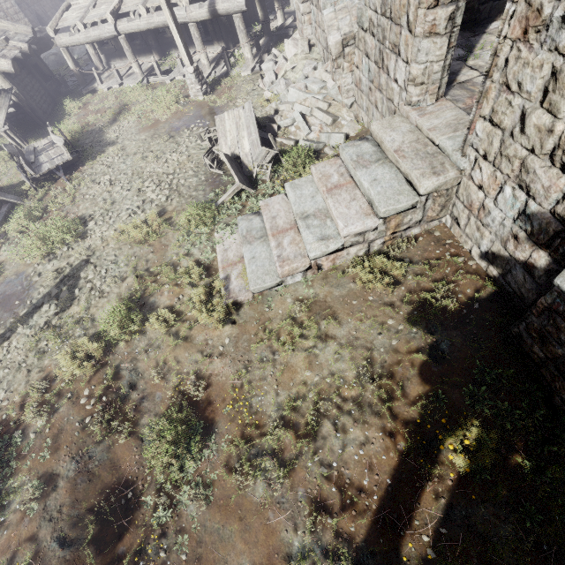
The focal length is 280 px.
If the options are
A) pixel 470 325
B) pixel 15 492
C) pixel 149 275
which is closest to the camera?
pixel 470 325

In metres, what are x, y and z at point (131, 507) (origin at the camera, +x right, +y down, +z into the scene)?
(-2.76, 4.12, 5.18)

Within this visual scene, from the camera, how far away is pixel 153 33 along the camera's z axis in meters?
15.5

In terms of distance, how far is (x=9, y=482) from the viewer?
5273 mm

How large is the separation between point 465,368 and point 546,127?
340 cm

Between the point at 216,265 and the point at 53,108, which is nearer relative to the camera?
the point at 216,265

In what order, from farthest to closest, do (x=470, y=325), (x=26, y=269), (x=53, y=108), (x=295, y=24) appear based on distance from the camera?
(x=53, y=108) → (x=295, y=24) → (x=26, y=269) → (x=470, y=325)

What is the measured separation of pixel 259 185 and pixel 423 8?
516 centimetres

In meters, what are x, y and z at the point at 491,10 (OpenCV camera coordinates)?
(5.33, -6.95, 7.21)

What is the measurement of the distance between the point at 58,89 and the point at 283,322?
22.4 m

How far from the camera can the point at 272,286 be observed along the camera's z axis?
6.41m

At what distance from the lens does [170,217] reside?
8695 millimetres

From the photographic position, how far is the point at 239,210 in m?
8.20

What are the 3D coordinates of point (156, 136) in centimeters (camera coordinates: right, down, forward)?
(-534, -620, 1198)

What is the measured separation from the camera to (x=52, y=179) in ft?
38.6

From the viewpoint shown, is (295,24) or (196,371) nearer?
(196,371)

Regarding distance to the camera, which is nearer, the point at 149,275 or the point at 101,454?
the point at 101,454

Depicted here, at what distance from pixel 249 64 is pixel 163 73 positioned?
213 inches

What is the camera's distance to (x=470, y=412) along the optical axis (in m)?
4.22

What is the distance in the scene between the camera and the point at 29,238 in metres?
8.84

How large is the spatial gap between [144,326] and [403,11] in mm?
8354

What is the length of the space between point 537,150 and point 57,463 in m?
9.23

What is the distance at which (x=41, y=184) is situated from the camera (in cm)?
1149
